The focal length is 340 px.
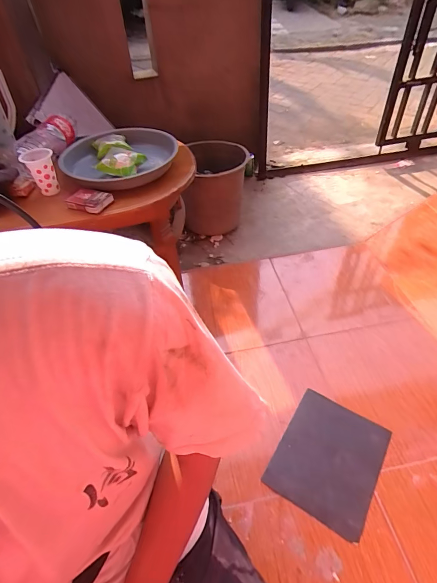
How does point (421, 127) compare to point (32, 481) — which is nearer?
point (32, 481)

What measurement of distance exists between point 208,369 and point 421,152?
7.719 feet

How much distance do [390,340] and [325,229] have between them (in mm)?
714

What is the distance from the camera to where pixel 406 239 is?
1398mm

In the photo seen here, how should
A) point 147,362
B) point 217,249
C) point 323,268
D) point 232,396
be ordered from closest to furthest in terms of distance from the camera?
point 147,362, point 232,396, point 323,268, point 217,249

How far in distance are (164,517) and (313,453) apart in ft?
1.772

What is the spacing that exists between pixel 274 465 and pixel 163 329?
77.2 cm

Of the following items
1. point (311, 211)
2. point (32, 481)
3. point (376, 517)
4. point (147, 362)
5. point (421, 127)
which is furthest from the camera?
point (421, 127)

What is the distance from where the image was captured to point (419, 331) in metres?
1.074

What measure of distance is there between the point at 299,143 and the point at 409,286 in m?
1.441

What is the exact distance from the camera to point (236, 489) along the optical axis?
789 mm

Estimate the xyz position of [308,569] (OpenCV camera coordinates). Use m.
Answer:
(0.182, 0.561, 0.687)

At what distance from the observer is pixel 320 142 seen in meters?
2.281

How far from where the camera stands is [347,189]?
6.052ft

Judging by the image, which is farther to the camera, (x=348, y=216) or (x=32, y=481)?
(x=348, y=216)

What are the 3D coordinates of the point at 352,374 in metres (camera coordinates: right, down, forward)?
(0.387, 0.239, 0.984)

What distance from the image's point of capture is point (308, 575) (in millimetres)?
683

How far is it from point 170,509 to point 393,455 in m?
0.654

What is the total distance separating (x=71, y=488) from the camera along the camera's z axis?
0.822 feet

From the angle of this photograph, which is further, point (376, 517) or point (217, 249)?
point (217, 249)

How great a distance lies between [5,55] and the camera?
1.044 m

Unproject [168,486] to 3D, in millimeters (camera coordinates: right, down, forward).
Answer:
(-61, 239, 416)

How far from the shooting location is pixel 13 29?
102.0cm
